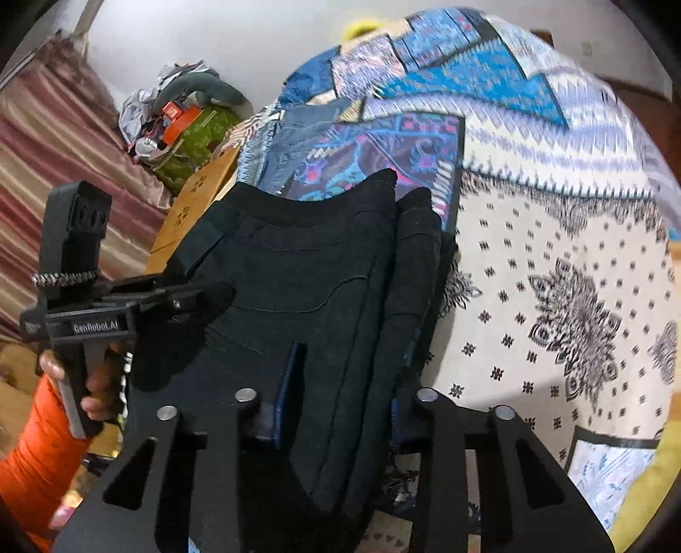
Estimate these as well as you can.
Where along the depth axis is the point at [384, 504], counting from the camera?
8.3 cm.
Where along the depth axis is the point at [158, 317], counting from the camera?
14.0 cm.
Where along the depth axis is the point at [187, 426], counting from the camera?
6.2 cm.
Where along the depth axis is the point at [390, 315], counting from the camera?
10.6 cm.
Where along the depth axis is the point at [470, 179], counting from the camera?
20.1 cm.
